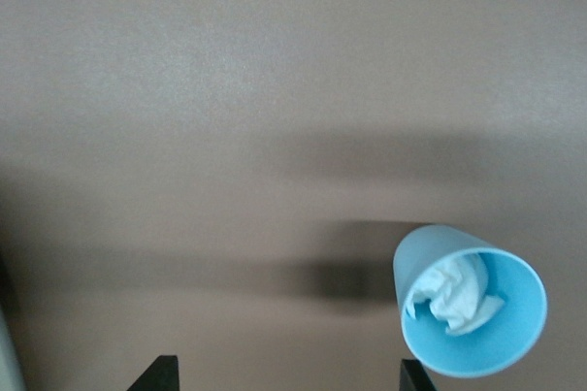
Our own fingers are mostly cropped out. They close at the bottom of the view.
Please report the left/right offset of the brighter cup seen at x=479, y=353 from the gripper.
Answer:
For the brighter cup seen at x=479, y=353: 11.3 cm right.
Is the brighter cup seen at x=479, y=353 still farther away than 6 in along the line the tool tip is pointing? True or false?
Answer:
False.
